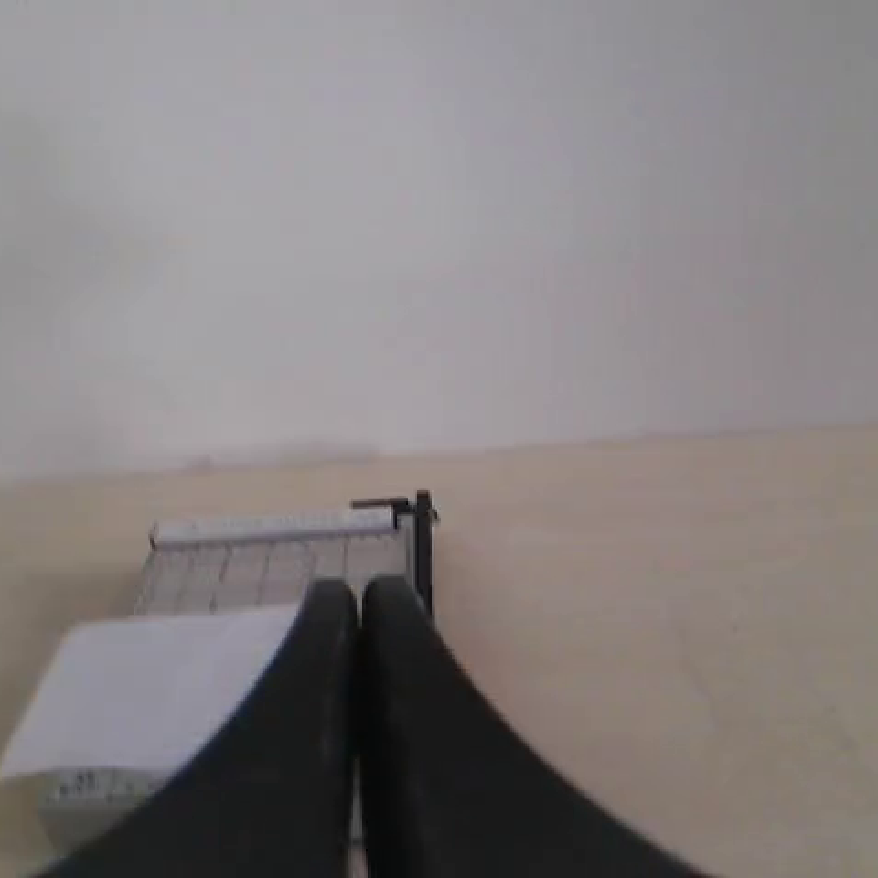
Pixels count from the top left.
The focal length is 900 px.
<question>How far do the fingertips need to slide left or right to match up with the white paper at [134, 694] in m? Just the number. Positive means right.</question>
<answer>-0.117</answer>
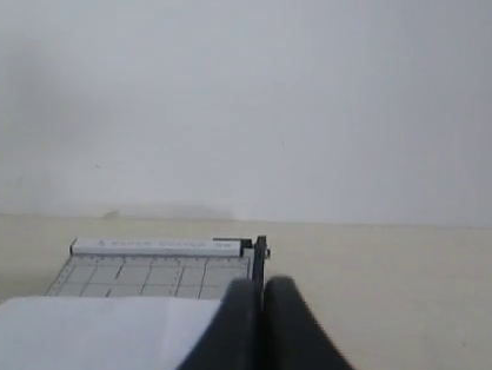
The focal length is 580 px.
<question>How far do the fingertips need to slide left or right to match up with the white paper at [44, 347] in m? Just the number. Positive means right.</question>
<answer>-0.157</answer>
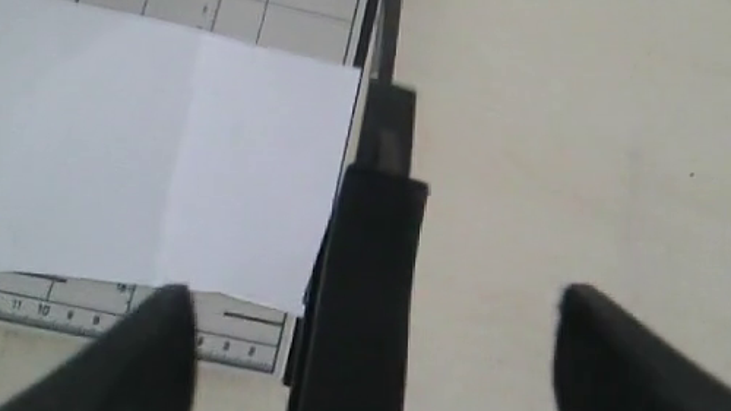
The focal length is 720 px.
<question>How far do the fingertips need to slide left or right to match up with the white paper at [97, 144] in m? Just the number. Count right as positive.</question>
<answer>-0.112</answer>
